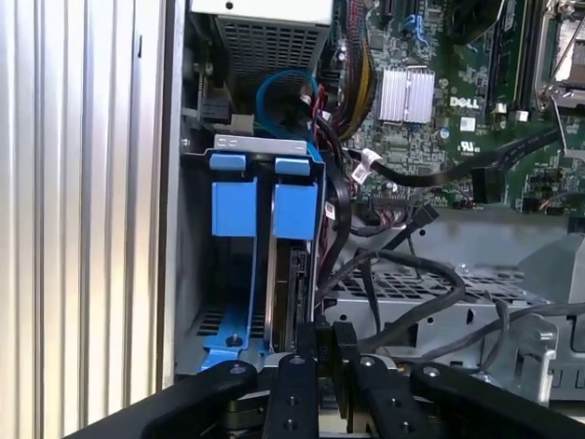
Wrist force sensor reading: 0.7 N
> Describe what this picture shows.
A black gripper reaches into an open computer case with a green Dell circuit board, dark cables and blue plastic drive-bay parts, beside a ridged metallic surface.
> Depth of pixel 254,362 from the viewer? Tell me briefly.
Somewhere near 19.8 cm.
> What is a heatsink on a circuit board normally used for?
Cooling a chip
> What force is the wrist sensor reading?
The wrist force sensor reads 0.7 N.
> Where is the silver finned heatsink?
The silver finned heatsink is on the green circuit board.
